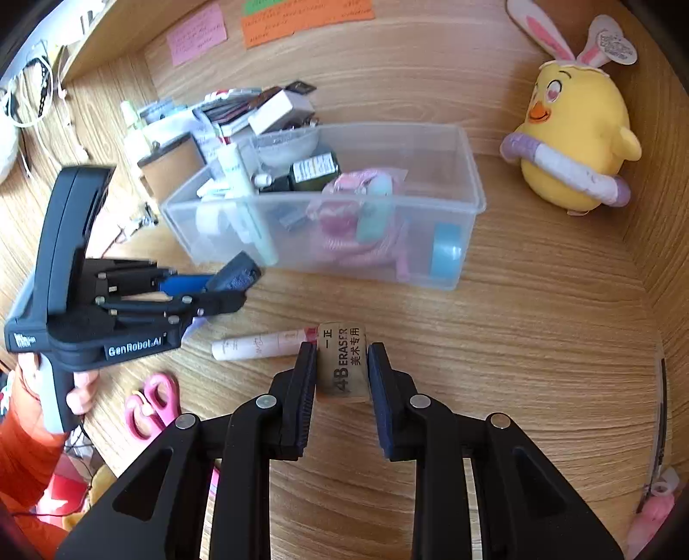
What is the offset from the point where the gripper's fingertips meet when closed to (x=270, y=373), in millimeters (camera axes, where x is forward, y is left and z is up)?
(31, 45, -19)

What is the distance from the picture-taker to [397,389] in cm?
8.2

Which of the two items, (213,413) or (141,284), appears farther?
(141,284)

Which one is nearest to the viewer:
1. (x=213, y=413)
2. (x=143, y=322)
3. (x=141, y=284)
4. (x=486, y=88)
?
(x=143, y=322)

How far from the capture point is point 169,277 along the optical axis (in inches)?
6.98

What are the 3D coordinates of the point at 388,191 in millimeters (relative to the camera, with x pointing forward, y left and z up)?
(188, -37, 71)

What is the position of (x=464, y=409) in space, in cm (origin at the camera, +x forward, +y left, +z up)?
(12.4, -6.9, -6.8)

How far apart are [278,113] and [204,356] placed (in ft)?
1.02

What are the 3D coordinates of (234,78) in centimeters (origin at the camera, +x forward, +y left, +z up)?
(32.6, 18.0, 35.5)

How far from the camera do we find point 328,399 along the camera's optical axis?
10.7 centimetres

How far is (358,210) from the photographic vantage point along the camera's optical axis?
0.483 ft

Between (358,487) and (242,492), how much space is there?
9.2cm

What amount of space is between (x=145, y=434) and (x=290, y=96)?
1.331ft

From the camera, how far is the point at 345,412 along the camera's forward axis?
137 millimetres

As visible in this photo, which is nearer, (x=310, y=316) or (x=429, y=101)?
(x=310, y=316)

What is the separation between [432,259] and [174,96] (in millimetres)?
585

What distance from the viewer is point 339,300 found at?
191 mm

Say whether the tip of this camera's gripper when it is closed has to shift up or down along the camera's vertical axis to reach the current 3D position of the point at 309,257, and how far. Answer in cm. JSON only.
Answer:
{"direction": "up", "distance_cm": 5.8}

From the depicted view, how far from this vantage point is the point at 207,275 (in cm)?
20.2

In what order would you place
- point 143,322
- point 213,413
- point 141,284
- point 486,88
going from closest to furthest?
1. point 143,322
2. point 213,413
3. point 141,284
4. point 486,88

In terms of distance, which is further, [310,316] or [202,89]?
[202,89]

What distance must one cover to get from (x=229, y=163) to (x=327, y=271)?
0.354 ft

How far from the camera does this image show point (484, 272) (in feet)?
0.60

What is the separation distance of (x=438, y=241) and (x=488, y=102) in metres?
0.28

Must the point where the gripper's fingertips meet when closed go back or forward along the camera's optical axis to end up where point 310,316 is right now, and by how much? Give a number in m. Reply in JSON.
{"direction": "forward", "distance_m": 0.056}

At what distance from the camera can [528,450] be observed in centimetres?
4.8

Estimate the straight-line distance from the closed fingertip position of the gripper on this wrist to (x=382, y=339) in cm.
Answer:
4.3
